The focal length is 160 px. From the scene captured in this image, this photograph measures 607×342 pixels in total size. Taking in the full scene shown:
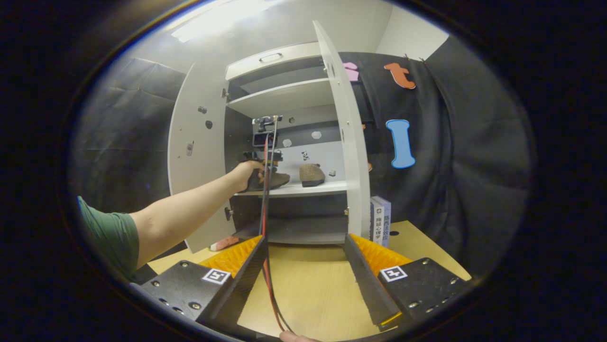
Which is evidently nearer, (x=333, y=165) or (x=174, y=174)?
(x=174, y=174)

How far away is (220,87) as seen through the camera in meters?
0.497

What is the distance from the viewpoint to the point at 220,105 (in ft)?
1.703

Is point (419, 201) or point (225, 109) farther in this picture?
point (419, 201)

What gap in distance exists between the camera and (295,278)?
0.437m

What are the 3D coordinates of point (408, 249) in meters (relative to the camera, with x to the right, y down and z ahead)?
(0.469, 0.379, 0.485)

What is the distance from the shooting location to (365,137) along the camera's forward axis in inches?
30.57

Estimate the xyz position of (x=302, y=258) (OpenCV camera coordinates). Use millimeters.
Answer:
(-8, 417, 578)

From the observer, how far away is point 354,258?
108mm

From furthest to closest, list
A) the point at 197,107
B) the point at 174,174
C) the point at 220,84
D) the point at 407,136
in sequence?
the point at 407,136 > the point at 220,84 > the point at 197,107 > the point at 174,174

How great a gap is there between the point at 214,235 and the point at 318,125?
73.8 centimetres

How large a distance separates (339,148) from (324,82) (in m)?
0.371

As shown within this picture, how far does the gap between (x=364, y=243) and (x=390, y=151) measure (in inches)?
31.41

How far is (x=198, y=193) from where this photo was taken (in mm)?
260

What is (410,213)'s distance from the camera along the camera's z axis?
76.3 centimetres

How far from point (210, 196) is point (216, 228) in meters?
0.274

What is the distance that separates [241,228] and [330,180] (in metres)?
0.502

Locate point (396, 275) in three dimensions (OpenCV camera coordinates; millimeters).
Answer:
(54, 67, 58)

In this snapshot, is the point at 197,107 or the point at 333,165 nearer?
the point at 197,107

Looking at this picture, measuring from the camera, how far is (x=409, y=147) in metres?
0.722

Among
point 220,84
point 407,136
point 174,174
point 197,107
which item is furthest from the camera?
point 407,136

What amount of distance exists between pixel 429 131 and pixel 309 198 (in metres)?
0.874

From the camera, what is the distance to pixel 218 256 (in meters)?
0.091
